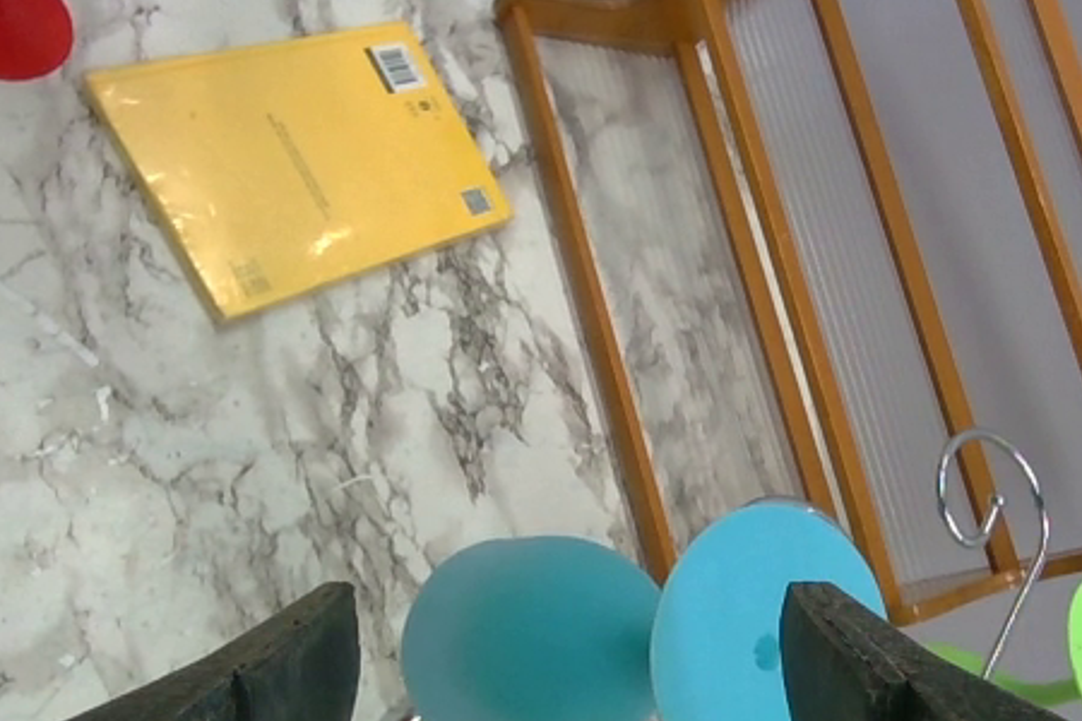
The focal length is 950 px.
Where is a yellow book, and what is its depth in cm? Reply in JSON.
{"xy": [304, 164], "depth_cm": 55.6}
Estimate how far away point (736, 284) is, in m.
0.770
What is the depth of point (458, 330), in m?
0.606
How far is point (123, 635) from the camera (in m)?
0.452
